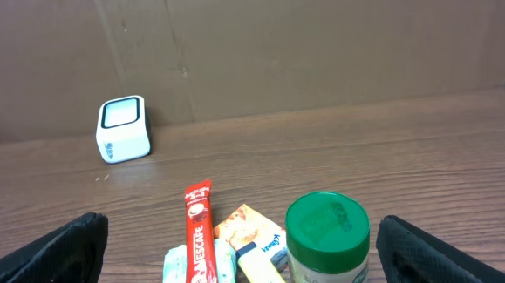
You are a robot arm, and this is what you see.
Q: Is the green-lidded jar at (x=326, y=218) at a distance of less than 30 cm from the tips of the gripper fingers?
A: yes
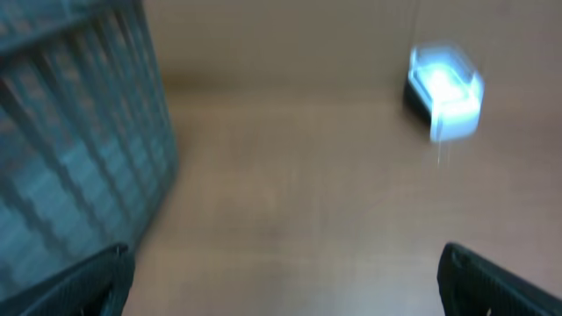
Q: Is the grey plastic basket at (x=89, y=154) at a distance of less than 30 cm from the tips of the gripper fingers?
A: yes
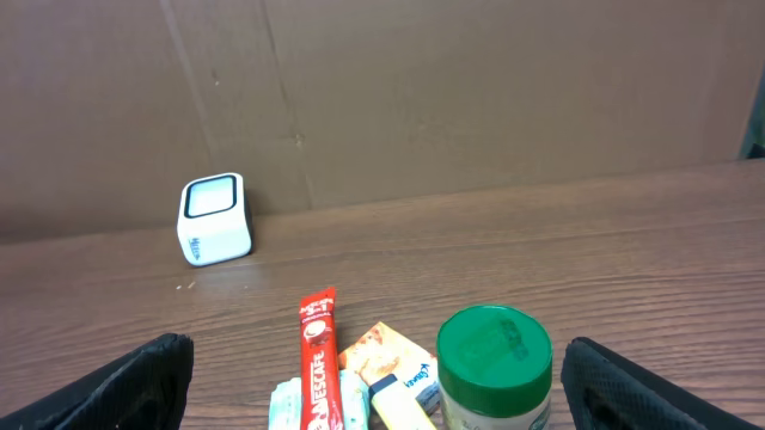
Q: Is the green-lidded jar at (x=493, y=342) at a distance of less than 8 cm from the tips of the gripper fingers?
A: no
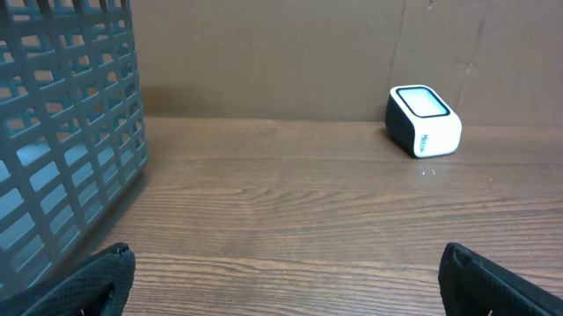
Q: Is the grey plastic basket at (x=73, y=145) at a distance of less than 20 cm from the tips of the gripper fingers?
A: no
